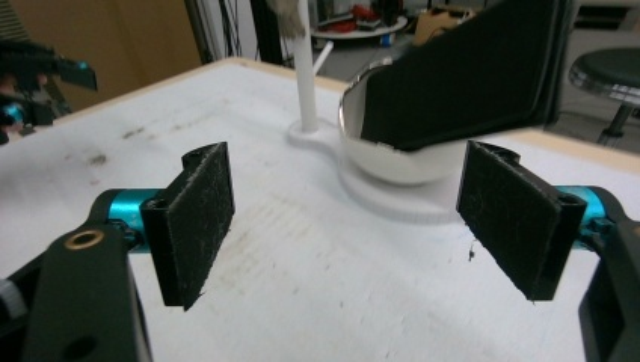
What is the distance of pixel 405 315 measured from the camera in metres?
0.229

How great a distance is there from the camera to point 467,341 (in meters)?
0.211

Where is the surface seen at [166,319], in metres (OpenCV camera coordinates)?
(-0.113, 0.103, 0.242)

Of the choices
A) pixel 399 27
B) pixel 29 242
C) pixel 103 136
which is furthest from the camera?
pixel 399 27

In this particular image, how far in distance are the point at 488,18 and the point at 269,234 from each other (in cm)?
23.4

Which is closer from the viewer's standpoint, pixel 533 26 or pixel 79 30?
pixel 533 26

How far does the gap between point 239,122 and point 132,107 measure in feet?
0.729

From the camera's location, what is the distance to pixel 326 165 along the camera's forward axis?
0.380m

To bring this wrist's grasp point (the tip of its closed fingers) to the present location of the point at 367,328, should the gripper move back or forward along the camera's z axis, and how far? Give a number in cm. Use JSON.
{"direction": "forward", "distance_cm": 11.1}

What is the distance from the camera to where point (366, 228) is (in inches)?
11.69

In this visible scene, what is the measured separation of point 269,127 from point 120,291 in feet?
1.389

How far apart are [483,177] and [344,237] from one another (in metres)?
0.200

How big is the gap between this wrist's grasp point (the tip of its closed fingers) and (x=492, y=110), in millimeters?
130

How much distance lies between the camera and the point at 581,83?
2.687 feet

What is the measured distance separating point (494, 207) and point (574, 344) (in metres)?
0.182

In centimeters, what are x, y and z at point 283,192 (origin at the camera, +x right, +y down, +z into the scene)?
(-3.8, 1.2, 34.7)

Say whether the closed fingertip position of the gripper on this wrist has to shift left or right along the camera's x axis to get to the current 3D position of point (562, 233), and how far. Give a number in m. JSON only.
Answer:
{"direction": "right", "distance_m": 0.046}

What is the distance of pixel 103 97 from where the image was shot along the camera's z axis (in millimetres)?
1667

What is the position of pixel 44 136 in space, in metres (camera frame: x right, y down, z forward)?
(-0.424, -0.068, 0.502)

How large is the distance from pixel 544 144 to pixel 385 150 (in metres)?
0.241

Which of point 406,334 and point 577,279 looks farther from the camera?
point 577,279

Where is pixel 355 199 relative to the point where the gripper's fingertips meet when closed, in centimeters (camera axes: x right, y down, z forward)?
(2.7, 1.3, 21.3)

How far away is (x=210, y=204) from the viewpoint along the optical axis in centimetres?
9.3

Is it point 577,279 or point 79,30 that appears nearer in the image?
point 577,279

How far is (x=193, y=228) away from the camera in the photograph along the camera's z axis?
0.270ft

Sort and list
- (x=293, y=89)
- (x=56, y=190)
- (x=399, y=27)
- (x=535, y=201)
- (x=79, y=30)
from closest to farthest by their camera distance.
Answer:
(x=535, y=201), (x=56, y=190), (x=293, y=89), (x=79, y=30), (x=399, y=27)

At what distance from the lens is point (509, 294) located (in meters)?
0.234
